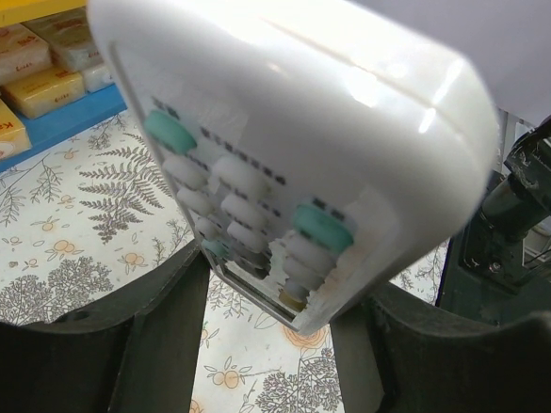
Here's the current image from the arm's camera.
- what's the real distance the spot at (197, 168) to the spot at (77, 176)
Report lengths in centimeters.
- 34.7 centimeters
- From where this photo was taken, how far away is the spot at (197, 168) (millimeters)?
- 68 millimeters
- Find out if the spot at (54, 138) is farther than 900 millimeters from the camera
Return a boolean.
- False
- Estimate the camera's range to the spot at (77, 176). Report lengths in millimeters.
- 363 millimeters
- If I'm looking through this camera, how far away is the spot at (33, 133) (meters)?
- 0.366 meters
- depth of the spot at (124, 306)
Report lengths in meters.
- 0.078 meters
